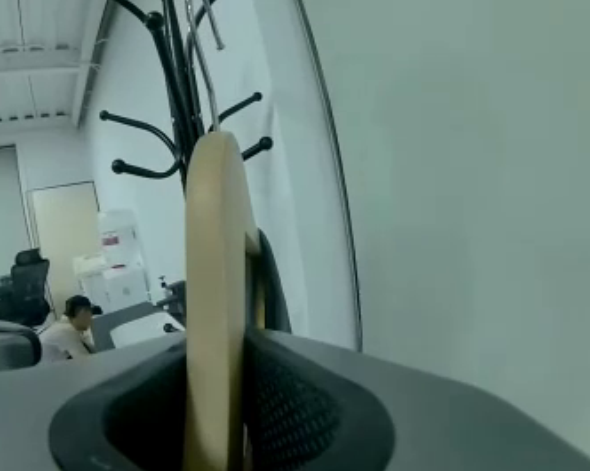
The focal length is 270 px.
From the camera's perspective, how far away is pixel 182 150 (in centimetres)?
39.1

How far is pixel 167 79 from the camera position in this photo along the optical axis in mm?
360

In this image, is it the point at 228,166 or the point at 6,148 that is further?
the point at 6,148

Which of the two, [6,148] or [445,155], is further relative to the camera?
[6,148]

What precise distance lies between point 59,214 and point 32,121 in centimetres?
155.6

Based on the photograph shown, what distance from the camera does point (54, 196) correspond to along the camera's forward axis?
2623mm

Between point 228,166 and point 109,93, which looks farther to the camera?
point 109,93

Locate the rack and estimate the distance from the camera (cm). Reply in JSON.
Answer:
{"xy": [171, 79], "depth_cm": 36.1}

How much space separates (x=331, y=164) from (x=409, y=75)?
0.995 feet

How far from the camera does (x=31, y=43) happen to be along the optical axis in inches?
47.49

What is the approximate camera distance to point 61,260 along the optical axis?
8.882ft

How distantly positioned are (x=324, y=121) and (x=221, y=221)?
716 mm

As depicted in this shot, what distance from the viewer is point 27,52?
1.250 m

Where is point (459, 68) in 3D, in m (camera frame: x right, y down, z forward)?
(0.360, -0.324, 0.477)

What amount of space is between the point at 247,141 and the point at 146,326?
1.022m

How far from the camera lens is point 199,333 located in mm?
79

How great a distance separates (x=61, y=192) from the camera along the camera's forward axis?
2.684 m

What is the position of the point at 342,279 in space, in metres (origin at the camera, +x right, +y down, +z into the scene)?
(0.137, 0.129, 0.803)

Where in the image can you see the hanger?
[212, 272]
